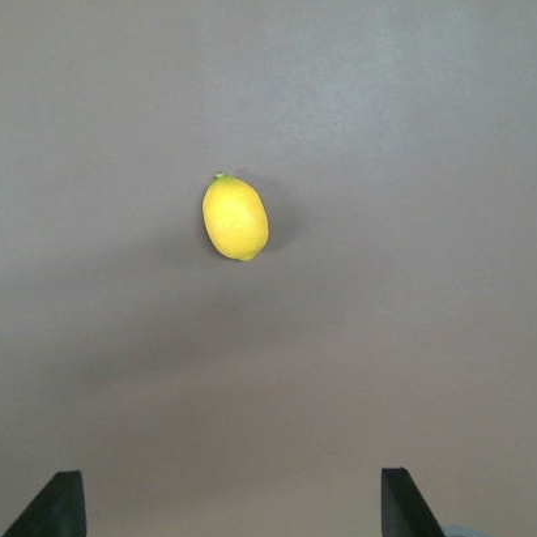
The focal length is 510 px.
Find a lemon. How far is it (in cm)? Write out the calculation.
Position in the image: (233, 208)
Edges: (228, 175), (242, 260)
Apparent size = √((242 − 228)² + (260 − 175)²) = 86 px
Actual size ≈ 8.7 cm
Distance from the camera = focal length × actual size / apparent size = 510 × 8.7 / 86 = 51.6 cm
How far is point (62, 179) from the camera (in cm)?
54.4
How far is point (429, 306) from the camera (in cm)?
57.4
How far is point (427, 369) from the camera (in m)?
0.593
